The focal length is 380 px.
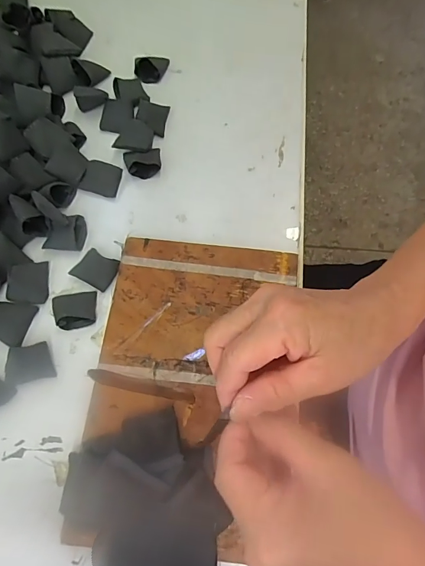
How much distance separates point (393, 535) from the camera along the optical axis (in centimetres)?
17.0

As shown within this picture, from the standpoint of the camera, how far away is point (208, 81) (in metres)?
0.486

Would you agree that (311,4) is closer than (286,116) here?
No

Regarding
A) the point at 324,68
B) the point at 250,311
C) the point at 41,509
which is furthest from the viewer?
the point at 324,68

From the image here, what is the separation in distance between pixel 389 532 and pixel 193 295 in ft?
0.821

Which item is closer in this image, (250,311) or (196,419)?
(250,311)

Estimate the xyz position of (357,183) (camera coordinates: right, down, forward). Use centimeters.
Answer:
(50.1, -34.2, 128.6)

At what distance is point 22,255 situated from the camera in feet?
1.309

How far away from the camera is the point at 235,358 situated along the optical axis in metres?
0.204

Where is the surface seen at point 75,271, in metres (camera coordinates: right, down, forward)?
(-0.135, -0.012, 0.391)

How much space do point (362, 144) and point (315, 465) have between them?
53.54 inches

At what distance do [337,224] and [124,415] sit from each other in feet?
3.487

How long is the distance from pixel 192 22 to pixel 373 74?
3.987 ft

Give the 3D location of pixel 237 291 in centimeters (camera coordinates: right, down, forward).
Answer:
(2.6, 0.8, 37.5)

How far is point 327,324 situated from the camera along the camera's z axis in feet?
0.640

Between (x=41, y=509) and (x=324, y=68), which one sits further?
(x=324, y=68)

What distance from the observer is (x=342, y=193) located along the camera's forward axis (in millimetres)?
1275

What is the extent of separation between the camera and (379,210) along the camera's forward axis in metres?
1.244

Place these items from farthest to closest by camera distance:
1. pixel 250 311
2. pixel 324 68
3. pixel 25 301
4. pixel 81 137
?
pixel 324 68
pixel 81 137
pixel 25 301
pixel 250 311

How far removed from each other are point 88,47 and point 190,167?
0.243m

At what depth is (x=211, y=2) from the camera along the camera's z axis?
1.736 feet

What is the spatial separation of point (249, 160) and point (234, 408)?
31.4 cm

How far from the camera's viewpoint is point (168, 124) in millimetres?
465
